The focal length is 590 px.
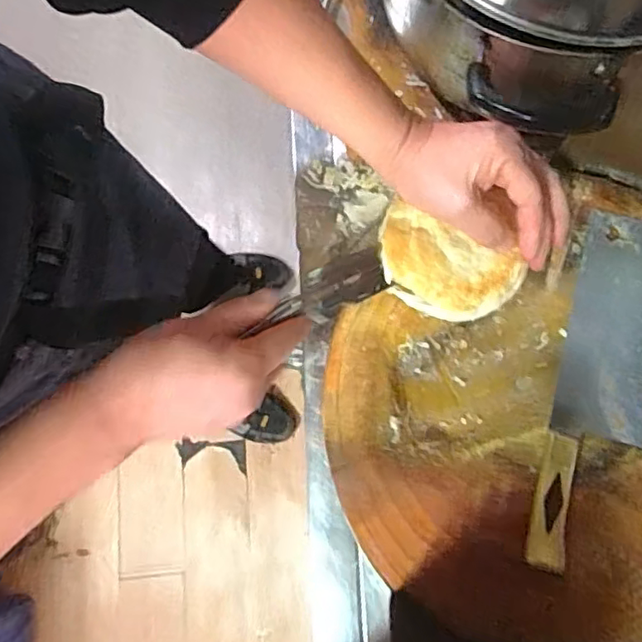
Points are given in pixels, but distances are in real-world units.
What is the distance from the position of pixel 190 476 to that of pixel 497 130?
123.0cm

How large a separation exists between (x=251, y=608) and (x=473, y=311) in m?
1.164

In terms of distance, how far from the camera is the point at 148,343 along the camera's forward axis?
0.388 m

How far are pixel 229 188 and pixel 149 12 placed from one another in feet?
3.800

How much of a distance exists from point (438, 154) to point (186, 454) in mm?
1191

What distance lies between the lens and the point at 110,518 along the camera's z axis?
143.8cm

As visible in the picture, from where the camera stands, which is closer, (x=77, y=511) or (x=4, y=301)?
(x=4, y=301)

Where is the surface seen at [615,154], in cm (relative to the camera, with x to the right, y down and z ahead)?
(23.5, -13.3, 43.6)

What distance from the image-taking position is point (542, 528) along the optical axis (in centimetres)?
42.1

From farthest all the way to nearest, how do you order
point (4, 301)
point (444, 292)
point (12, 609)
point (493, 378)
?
point (12, 609) → point (493, 378) → point (444, 292) → point (4, 301)

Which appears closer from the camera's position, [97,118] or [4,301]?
[4,301]

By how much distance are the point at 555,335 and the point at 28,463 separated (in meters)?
0.381

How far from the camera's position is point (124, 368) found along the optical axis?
0.379 m

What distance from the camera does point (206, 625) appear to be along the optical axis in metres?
1.421

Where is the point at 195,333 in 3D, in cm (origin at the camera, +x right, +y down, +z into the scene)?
(-8.0, 0.7, 39.6)

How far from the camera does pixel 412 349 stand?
1.555 ft

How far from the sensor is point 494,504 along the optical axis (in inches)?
17.31

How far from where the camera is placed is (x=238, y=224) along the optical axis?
4.820 feet

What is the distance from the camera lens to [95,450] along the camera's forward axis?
37.8cm

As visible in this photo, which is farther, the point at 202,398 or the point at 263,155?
the point at 263,155

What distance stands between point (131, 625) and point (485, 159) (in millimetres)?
1491

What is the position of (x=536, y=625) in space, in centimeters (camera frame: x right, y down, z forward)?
(15.6, 21.7, 42.7)

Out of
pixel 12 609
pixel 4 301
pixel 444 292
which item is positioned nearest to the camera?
pixel 4 301
